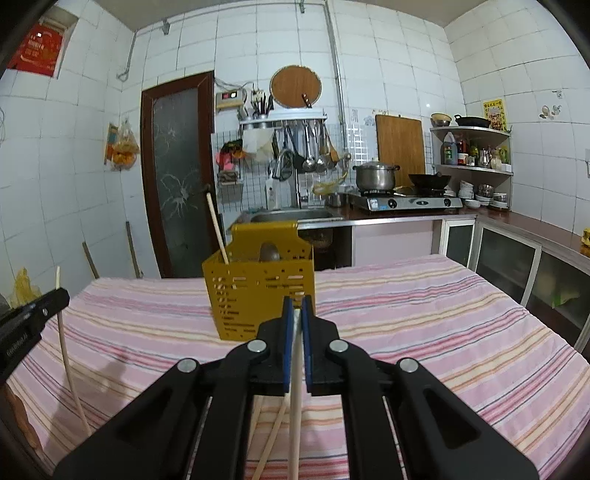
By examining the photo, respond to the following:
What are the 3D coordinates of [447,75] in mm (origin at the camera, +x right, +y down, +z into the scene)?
(1451, -1588, 1347)

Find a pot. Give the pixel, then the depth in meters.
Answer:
[376, 177], 1.197 meters

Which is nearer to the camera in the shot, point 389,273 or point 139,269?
point 389,273

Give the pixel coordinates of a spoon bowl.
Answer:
(269,252)

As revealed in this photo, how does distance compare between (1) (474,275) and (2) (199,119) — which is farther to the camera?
(2) (199,119)

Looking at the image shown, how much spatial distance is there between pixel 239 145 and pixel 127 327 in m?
1.301

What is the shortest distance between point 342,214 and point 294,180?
0.454 metres

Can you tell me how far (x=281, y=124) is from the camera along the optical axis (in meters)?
1.382

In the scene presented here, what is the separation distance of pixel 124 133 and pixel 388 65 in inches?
85.27

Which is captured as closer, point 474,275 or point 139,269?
point 474,275

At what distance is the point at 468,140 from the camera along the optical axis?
135.8 cm

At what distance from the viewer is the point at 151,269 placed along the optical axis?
1.671m

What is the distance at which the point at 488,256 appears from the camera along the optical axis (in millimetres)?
1059

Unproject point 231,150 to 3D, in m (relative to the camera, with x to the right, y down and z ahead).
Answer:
(-0.426, -0.610, 1.376)

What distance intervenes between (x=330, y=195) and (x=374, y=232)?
0.509 meters

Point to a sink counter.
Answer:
[295,215]

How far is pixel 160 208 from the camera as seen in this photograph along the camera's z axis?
1.551 metres

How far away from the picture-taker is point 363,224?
1.070m

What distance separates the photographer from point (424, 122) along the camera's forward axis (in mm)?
1483

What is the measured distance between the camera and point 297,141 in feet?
4.646
